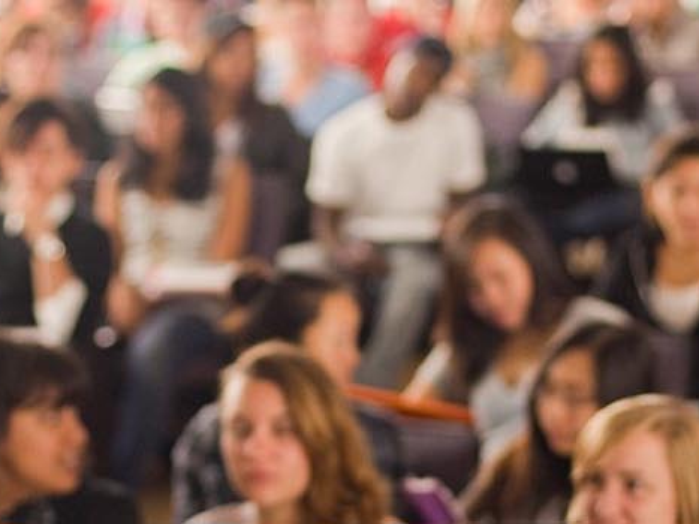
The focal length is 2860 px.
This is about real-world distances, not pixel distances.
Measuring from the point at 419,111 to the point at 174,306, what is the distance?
1129mm

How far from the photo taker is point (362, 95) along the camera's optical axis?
25.9 feet

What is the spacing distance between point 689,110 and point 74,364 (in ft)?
13.2

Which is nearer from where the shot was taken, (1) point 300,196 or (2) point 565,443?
(2) point 565,443

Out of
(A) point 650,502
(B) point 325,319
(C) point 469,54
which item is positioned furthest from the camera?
(C) point 469,54

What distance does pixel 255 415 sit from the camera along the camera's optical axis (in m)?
3.99

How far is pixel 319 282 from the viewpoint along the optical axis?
5.18m

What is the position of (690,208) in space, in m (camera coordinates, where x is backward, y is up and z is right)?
(-5.54, 0.10, 0.66)

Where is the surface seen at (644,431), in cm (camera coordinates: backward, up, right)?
(-367, -22, 38)

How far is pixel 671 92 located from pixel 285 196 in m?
1.45

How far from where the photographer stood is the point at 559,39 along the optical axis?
29.3 ft

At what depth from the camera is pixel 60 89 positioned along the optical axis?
24.9 feet

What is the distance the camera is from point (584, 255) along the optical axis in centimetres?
710

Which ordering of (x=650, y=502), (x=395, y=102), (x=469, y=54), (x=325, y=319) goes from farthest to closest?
(x=469, y=54), (x=395, y=102), (x=325, y=319), (x=650, y=502)

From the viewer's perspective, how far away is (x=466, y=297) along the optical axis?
17.1 feet

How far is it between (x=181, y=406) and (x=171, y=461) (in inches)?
4.5

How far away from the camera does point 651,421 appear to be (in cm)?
367

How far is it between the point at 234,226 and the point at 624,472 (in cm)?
301

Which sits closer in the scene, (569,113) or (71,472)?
(71,472)

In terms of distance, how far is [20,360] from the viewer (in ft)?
13.6

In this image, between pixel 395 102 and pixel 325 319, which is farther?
pixel 395 102

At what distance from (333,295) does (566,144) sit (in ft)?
7.47

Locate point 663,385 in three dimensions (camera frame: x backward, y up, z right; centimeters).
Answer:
(-481, -21, 53)
